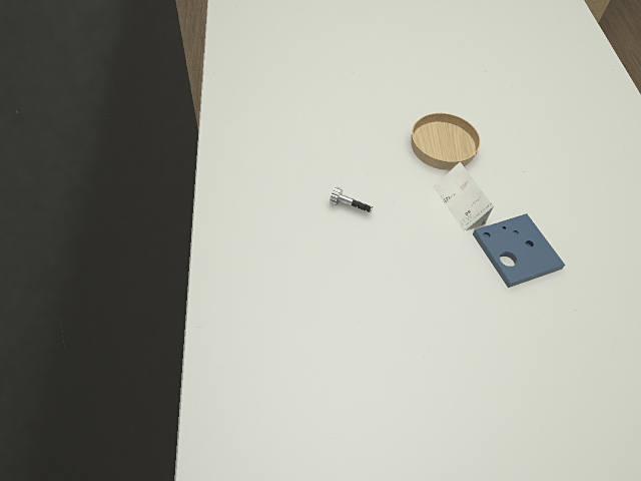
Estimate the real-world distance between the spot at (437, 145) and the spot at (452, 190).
9.8 cm.
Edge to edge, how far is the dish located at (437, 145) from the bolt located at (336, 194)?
12.6 cm.
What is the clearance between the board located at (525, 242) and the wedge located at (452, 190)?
0.8 cm.
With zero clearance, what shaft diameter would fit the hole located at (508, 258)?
2.3 cm.
